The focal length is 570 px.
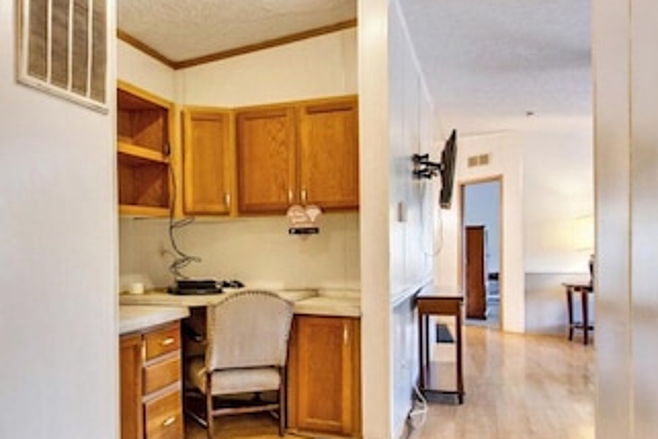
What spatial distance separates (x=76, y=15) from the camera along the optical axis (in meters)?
2.25

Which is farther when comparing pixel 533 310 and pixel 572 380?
pixel 533 310

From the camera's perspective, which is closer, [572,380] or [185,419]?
[185,419]

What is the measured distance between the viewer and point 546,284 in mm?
8139

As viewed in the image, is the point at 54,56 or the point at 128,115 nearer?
the point at 54,56

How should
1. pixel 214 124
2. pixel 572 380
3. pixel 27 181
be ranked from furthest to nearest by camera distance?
1. pixel 572 380
2. pixel 214 124
3. pixel 27 181

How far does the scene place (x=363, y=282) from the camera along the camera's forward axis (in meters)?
3.42

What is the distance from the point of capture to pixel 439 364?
19.3ft

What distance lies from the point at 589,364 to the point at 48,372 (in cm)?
548

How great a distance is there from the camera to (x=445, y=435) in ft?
11.9

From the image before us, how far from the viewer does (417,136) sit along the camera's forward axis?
4964 millimetres

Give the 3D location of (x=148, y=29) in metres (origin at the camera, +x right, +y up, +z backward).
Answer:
(-1.22, 1.26, -3.70)

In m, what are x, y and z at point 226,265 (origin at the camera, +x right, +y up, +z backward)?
(-0.79, -0.35, -4.22)

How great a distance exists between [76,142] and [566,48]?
3.83 m

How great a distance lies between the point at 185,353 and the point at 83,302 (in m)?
1.44

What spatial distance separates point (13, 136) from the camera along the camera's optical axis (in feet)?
6.22

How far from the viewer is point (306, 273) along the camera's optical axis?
13.7 ft

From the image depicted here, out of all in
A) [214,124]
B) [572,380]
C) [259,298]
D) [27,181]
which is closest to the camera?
[27,181]

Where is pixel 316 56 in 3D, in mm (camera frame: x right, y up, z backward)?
(-122, 1166, -4206)

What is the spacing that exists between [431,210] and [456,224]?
1.90 meters

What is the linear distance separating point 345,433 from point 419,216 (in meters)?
2.26

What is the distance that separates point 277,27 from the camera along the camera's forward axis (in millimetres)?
4027

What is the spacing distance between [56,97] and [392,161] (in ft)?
6.71
